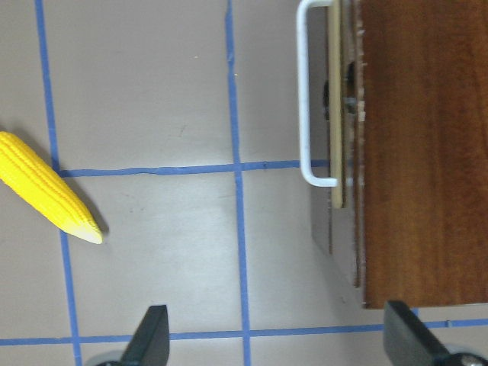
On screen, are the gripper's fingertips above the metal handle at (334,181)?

No.

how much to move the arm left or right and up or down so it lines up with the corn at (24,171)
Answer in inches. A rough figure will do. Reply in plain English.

To center the corn on the tool axis, the gripper moves 11 inches left and 2 inches up.

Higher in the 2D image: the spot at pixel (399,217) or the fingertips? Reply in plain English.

In the 2D image, the spot at pixel (399,217) appears higher than the fingertips.

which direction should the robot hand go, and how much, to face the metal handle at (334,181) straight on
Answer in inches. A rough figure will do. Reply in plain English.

The in-plane displacement between the gripper axis and the metal handle amounts to 3 inches right and 2 inches up.

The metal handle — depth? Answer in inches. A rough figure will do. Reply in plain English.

The camera sees the metal handle at a depth of 13 inches.

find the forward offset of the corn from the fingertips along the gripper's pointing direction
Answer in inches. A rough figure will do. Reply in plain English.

Projected onto the approach axis, the distance from the fingertips to the corn comes to 11 inches.

